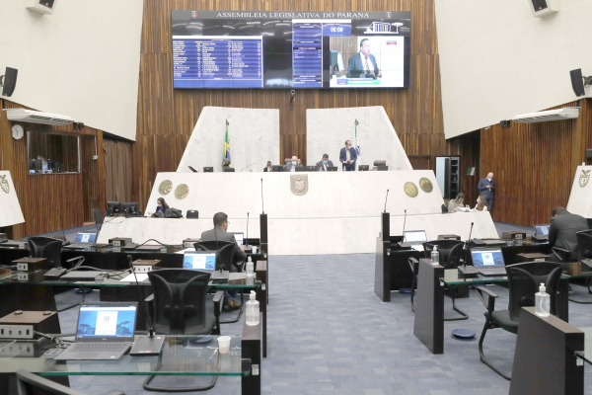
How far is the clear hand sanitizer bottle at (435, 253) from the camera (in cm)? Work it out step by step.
Opposite edges: (435, 245), (435, 265)
Physical size ≈ 21.0 cm
Apparent size = 265 - 245 = 20 px
Focal length ≈ 490 px
Distance = focal length * physical size / apparent size = 490 * 21.0 / 20 = 514.5 cm
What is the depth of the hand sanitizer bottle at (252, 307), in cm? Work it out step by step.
Opposite edges: (252, 290), (252, 325)
Physical size ≈ 21.5 cm
Apparent size = 325 - 290 = 35 px
Distance = focal length * physical size / apparent size = 490 * 21.5 / 35 = 301.0 cm
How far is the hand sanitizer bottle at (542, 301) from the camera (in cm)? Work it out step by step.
Opposite edges: (542, 282), (542, 317)
Physical size ≈ 21.3 cm
Apparent size = 317 - 282 = 35 px
Distance = focal length * physical size / apparent size = 490 * 21.3 / 35 = 298.2 cm
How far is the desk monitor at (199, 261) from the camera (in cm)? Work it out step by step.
Opposite edges: (183, 260), (215, 260)
Physical size ≈ 34.0 cm
Apparent size = 215 - 183 = 32 px
Distance = focal length * physical size / apparent size = 490 * 34.0 / 32 = 520.6 cm
